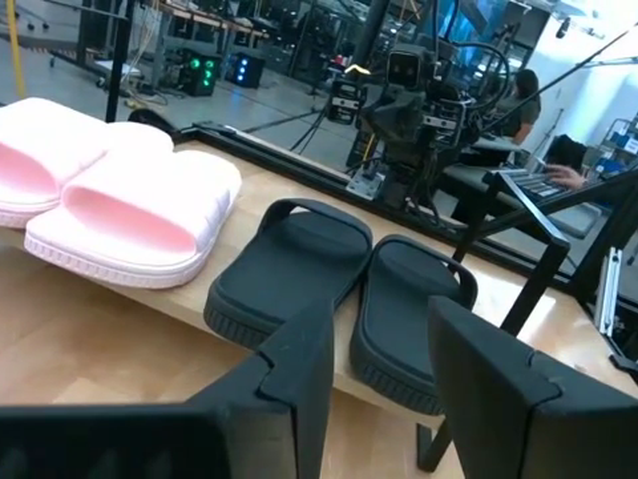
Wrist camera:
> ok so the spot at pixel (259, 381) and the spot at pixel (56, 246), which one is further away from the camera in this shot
That would be the spot at pixel (56, 246).
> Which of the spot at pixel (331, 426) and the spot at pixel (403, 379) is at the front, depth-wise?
Going with the spot at pixel (403, 379).
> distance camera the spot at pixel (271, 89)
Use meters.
Close to 4.483 metres.
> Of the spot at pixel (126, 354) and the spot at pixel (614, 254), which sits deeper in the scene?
Looks like the spot at pixel (614, 254).
